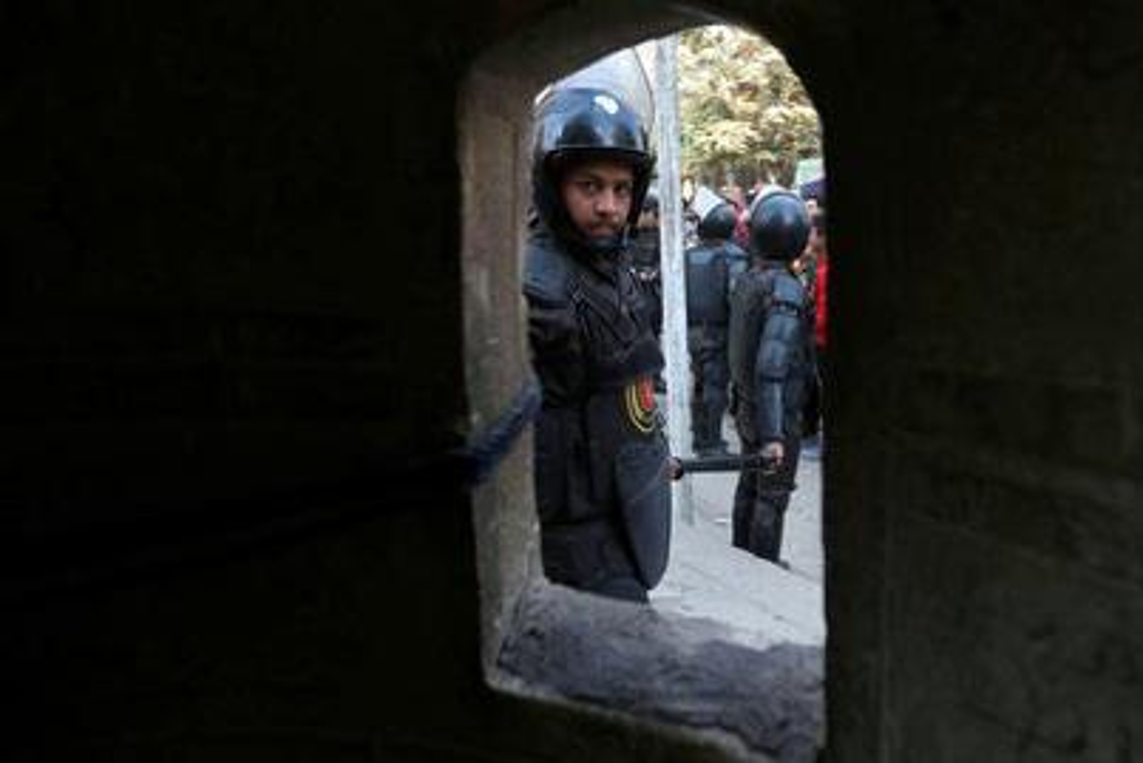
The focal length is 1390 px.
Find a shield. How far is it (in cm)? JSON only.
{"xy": [645, 506], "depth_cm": 296.8}
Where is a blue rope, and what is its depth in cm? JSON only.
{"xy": [500, 435], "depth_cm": 228.6}
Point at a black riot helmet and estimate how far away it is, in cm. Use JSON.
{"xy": [585, 143], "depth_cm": 300.3}
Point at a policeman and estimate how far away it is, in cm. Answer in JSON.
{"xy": [597, 350], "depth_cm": 291.1}
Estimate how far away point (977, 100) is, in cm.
176.7
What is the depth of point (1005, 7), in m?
1.725
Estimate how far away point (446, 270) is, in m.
2.155
